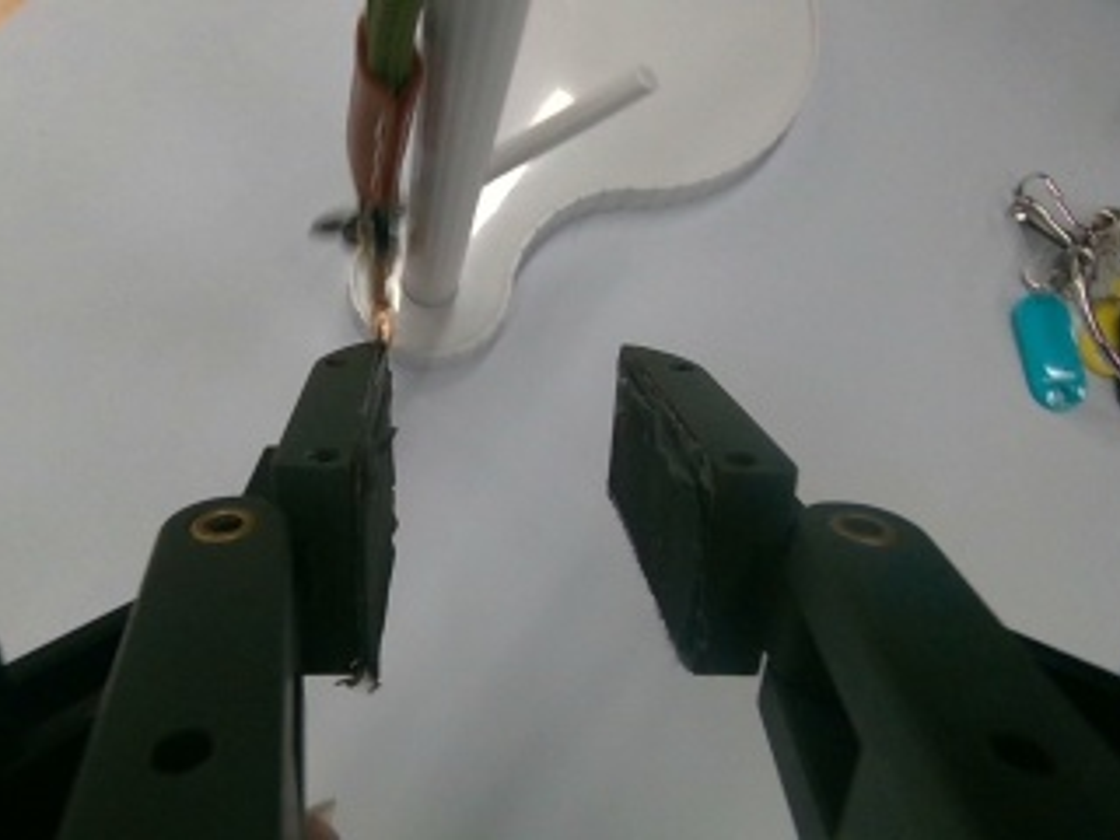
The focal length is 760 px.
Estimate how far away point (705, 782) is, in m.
0.258
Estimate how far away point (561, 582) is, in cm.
26.7
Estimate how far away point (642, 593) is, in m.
0.269
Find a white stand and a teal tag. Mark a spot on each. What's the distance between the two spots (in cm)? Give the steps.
White stand: at (659, 89), depth ≈ 29.7 cm
Teal tag: at (1041, 316), depth ≈ 30.2 cm
Gap in the image plane ≈ 17.8 cm
Depth gap = 30.2 − 29.7 = 0.5 cm
Total distance = √(gap in the image plane² + depth gap²) = √(17.8² + 0.5²) = 17.8 cm
